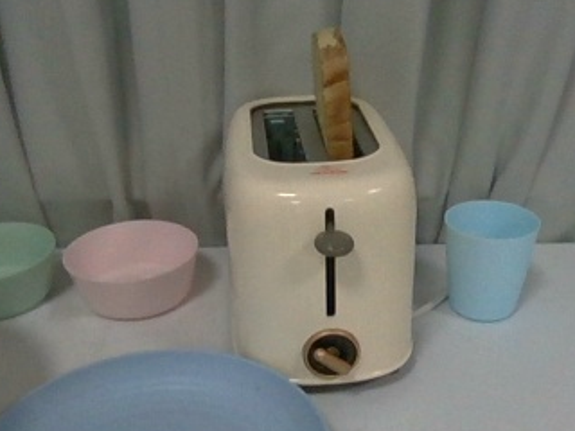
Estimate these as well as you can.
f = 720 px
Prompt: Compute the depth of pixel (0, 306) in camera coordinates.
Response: In camera coordinates, pixel (0, 306) has a depth of 60.8 cm.

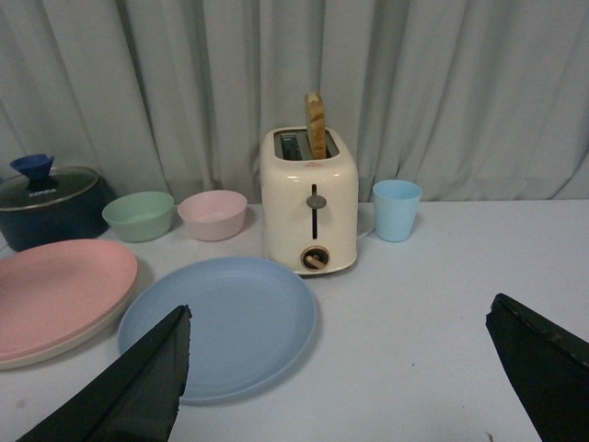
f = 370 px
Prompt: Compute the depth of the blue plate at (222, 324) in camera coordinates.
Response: In camera coordinates, the blue plate at (222, 324) has a depth of 44.9 cm.

